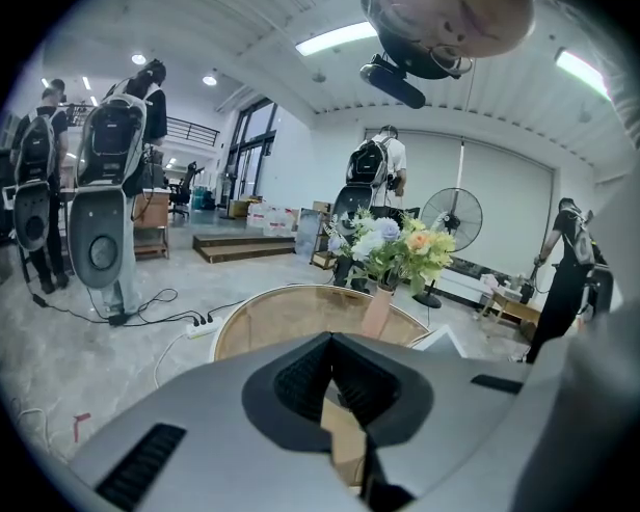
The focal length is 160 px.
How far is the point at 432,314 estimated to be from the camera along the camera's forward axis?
4.541 ft

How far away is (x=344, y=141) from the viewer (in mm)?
2501

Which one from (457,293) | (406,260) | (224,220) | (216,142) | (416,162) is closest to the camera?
(406,260)

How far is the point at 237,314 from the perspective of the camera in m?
0.365

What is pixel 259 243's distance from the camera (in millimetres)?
2413

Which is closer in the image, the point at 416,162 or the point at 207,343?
the point at 207,343

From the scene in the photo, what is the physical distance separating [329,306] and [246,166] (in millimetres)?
5596

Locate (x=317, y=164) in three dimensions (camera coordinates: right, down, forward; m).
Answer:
(-0.061, -1.821, 2.861)

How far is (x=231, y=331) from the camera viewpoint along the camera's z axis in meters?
0.319

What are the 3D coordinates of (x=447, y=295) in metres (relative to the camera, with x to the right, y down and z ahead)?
(1.820, 0.568, 1.827)

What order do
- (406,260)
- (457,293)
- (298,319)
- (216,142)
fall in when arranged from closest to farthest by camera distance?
(406,260), (298,319), (457,293), (216,142)

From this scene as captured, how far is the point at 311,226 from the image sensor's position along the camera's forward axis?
2402 mm

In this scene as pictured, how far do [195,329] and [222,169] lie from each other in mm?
6788

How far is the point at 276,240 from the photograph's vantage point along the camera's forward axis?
2741 mm

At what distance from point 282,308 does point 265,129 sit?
18.445 feet

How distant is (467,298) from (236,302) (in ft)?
9.095

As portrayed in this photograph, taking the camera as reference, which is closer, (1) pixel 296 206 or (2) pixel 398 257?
(2) pixel 398 257

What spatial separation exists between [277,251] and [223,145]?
586.6 centimetres

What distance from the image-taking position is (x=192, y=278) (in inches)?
46.38

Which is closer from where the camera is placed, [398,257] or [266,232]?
[398,257]

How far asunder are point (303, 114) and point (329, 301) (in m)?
3.510

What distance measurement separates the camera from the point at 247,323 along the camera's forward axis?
38.9cm

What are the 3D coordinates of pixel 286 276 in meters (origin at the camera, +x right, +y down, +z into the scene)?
(-0.373, 0.230, 1.701)
